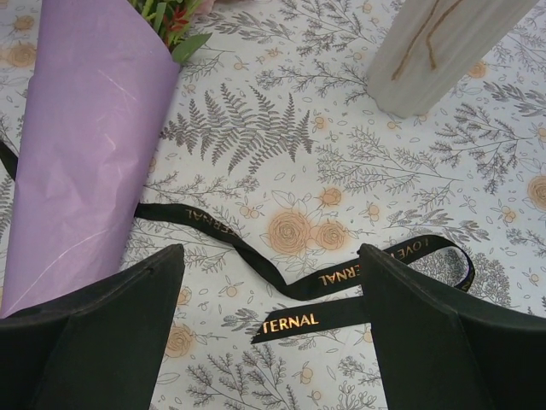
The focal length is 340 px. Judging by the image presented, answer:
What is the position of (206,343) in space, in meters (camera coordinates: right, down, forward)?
(-0.059, 0.120, 0.297)

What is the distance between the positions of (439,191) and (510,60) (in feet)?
0.637

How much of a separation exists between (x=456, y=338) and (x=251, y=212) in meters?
0.265

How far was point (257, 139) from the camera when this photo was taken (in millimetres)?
344

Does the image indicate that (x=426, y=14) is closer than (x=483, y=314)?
No

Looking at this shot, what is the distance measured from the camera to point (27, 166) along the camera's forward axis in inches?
10.95

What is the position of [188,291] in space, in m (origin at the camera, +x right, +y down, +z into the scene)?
(-0.078, 0.076, 0.306)

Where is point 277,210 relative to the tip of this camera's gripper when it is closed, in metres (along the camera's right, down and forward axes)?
(0.006, -0.017, 0.180)

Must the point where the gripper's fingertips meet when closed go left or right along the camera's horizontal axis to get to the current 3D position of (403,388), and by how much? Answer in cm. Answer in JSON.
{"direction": "right", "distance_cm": 4.0}

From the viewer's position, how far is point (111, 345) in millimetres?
84

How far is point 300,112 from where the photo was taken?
354 mm

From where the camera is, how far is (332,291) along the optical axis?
314 millimetres

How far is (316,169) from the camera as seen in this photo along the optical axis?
341 millimetres

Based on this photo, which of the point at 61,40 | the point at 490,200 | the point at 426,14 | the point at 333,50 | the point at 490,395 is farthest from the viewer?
the point at 333,50

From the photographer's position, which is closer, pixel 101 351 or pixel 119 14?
pixel 101 351

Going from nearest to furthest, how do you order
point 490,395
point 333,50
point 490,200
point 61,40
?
point 490,395, point 61,40, point 490,200, point 333,50

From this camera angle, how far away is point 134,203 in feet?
0.991

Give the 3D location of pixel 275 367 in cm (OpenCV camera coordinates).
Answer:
(0.2, 14.1, 29.6)

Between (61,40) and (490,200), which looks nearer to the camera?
(61,40)

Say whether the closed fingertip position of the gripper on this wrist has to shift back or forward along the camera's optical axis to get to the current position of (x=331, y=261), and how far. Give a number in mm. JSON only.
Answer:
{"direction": "forward", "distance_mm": 172}

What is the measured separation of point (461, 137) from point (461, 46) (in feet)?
0.437

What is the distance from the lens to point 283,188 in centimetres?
33.4

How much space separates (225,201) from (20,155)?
0.583 feet

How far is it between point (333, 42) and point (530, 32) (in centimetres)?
24.4

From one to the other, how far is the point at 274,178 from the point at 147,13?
198 mm

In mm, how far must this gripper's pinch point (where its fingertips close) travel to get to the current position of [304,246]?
177

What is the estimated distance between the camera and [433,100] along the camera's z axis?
330 mm
